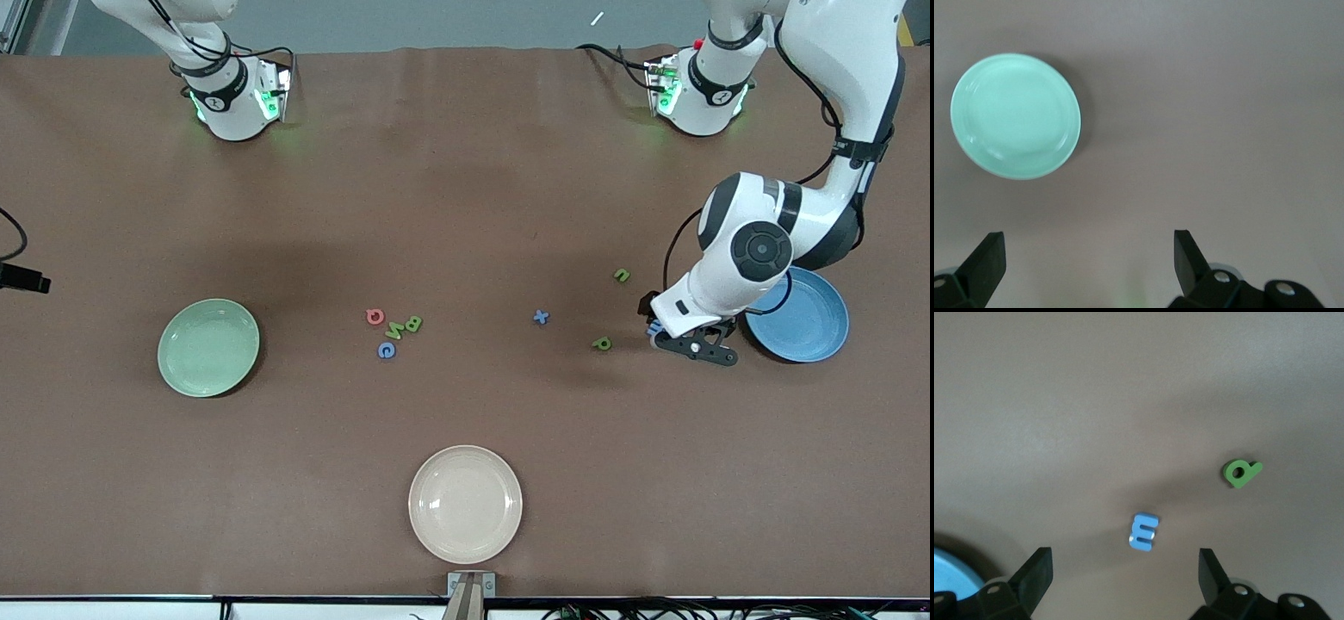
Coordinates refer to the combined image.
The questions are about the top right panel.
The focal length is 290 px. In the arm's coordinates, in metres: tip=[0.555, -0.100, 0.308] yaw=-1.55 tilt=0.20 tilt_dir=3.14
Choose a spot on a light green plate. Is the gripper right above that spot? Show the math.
Light green plate: pixel (1015, 115)
Spot straight below the gripper: (1100, 108)
Offset right in the picture: about -0.135 m
Offset up in the picture: about -0.007 m
Picture right, in the arm's axes = (cos(yaw), sin(yaw)) = (cos(-1.55), sin(-1.55)) = (0.021, -1.000)
Picture up, in the arm's axes = (-sin(yaw), cos(yaw)) = (1.000, 0.021)
Move = offset right * picture right + offset up * picture up = -0.135 * (0.021, -1.000) + (-0.007) * (1.000, 0.021) = (-0.010, 0.135) m
Target = tip + move = (0.555, -0.100) + (-0.010, 0.135) = (0.545, 0.035) m
Distance to move = sqrt((-0.010)^2 + 0.135^2) = 0.135 m
Lined up (within 0.02 m)? 0.135 >= 0.02, so no
